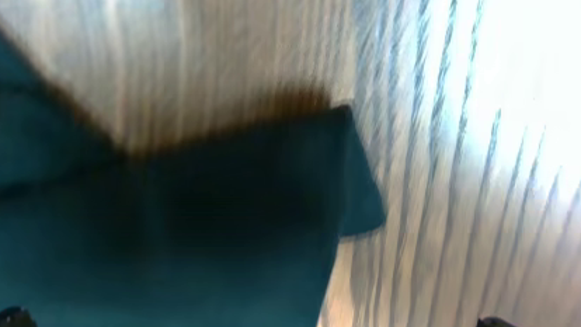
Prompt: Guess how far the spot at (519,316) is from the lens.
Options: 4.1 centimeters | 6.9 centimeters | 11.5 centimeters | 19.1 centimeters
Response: 19.1 centimeters

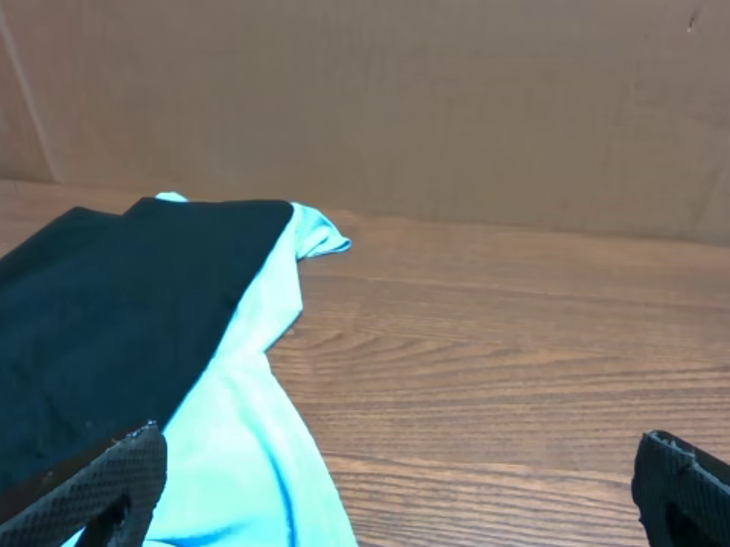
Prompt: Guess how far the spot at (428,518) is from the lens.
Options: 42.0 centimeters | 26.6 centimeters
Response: 26.6 centimeters

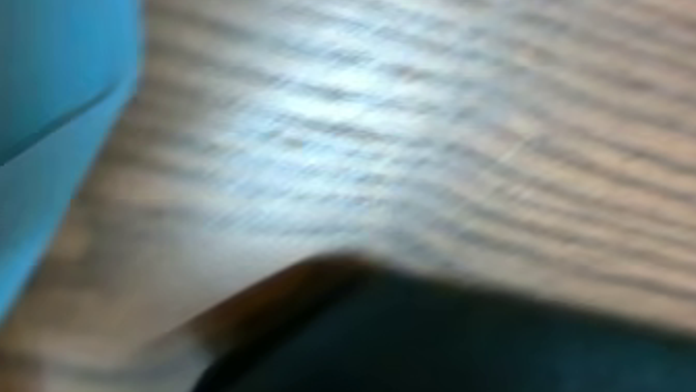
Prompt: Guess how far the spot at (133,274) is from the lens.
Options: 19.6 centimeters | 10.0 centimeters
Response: 10.0 centimeters

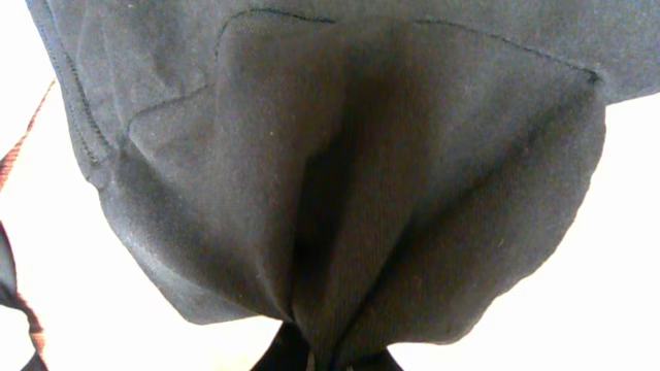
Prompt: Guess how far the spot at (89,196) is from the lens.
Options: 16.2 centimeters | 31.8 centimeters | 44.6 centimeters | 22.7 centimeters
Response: 22.7 centimeters

